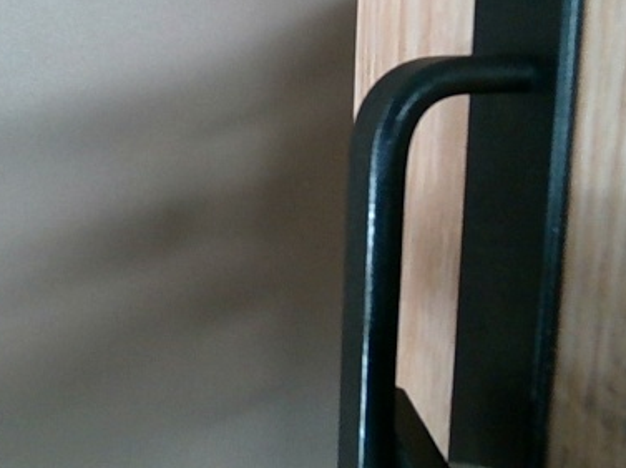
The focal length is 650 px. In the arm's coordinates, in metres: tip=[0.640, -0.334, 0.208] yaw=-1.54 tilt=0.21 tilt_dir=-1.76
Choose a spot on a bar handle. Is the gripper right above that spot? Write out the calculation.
Bar handle: at (374, 299)
Spot straight below the gripper: (120, 175)
Error right in the picture ≈ 0.032 m
Error up in the picture ≈ 0.035 m (measured in the arm's xy plane; from this camera angle, the point appears below the landing spot)
Picture right, in the arm's axes = (cos(yaw), sin(yaw)) = (cos(-1.54), sin(-1.54)) = (0.031, -1.000)
Picture up, in the arm's axes = (-sin(yaw), cos(yaw)) = (1.000, 0.031)
Move = error right × picture right + error up × picture up = 0.032 × (0.031, -1.000) + 0.035 × (1.000, 0.031) = (0.036, -0.031) m
Target = tip + move = (0.640, -0.334) + (0.036, -0.031) = (0.676, -0.365) m
Length of the move = √(0.036² + (-0.031)²) = 0.048 m
Lined up (within 0.02 m)? 0.048 ≥ 0.02, so no
